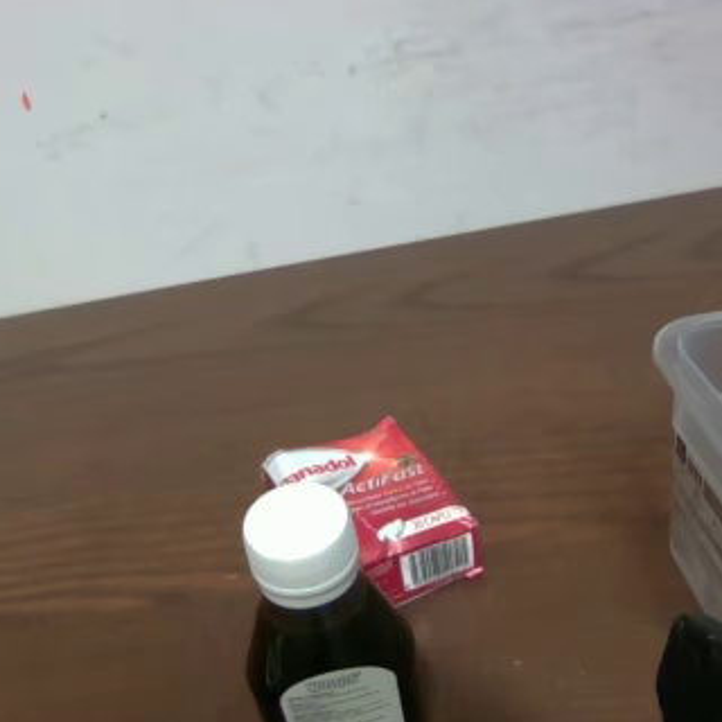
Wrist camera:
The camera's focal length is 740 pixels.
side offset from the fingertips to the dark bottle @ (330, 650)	0.011 m to the right.
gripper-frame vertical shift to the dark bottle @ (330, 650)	0.083 m down.
